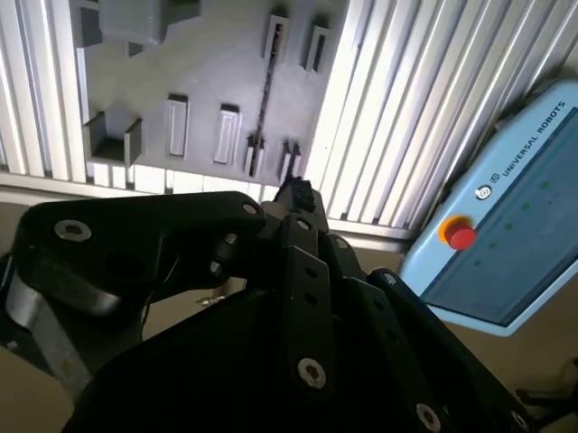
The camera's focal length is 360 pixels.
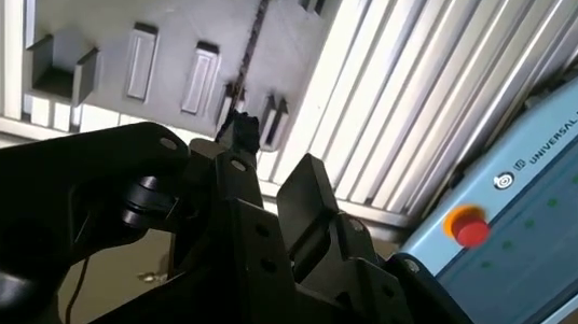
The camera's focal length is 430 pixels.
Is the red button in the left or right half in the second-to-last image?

Right.

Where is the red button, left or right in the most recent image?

Right.

